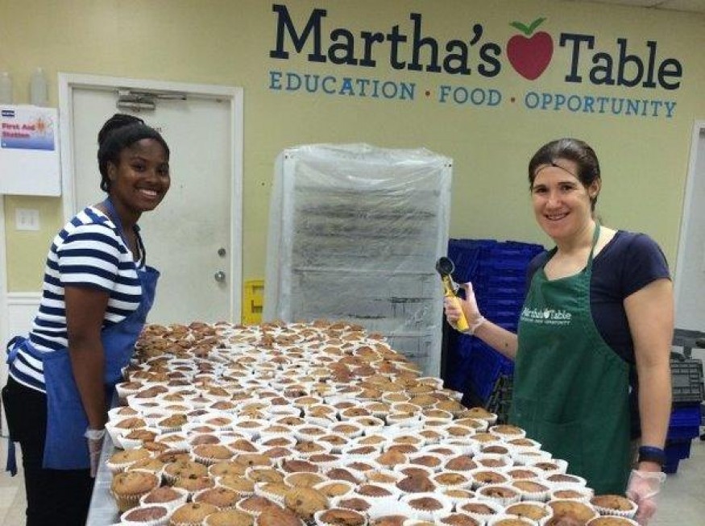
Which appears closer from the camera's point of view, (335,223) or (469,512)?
(469,512)

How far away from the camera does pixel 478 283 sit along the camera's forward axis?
3.44m

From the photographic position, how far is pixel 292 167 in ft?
10.1

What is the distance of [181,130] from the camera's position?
366cm

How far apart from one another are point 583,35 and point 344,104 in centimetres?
184

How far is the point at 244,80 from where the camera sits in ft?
11.8

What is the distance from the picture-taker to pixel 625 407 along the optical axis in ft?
4.75

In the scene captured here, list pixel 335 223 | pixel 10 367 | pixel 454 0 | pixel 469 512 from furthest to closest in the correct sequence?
pixel 454 0
pixel 335 223
pixel 10 367
pixel 469 512

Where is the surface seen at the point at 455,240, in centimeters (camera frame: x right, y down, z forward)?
(73, -16, 385)

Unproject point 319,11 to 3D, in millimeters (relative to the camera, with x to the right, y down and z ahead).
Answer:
(-219, -1668, 3615)

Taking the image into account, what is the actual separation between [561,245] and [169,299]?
296cm

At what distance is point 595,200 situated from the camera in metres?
1.52

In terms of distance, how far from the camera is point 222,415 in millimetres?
1419

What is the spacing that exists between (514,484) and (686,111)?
4.12 meters

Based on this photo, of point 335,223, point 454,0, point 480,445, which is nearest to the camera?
point 480,445

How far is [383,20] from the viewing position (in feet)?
12.2

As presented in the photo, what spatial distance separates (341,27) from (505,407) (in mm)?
2641

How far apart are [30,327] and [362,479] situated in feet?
10.4

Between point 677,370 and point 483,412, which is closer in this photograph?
point 483,412

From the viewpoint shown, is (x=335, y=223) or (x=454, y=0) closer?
(x=335, y=223)

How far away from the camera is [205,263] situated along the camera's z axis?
383 centimetres

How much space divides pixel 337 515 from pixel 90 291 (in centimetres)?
86

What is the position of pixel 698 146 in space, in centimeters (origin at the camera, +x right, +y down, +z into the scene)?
(271, -91, 427)
